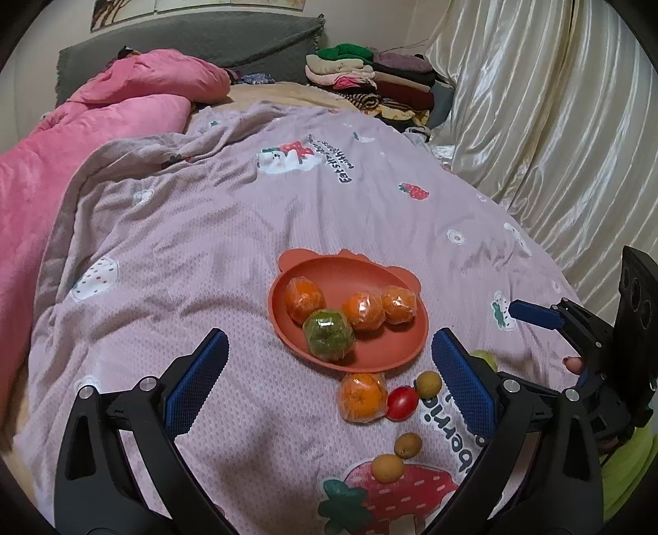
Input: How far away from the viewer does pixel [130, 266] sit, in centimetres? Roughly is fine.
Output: around 21 centimetres
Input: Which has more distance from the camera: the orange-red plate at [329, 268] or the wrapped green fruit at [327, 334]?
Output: the orange-red plate
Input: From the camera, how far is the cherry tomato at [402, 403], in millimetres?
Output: around 183 millimetres
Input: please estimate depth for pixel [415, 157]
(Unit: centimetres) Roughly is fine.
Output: around 62 centimetres
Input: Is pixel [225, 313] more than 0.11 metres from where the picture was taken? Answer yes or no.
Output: yes
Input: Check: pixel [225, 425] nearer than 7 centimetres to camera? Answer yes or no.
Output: no
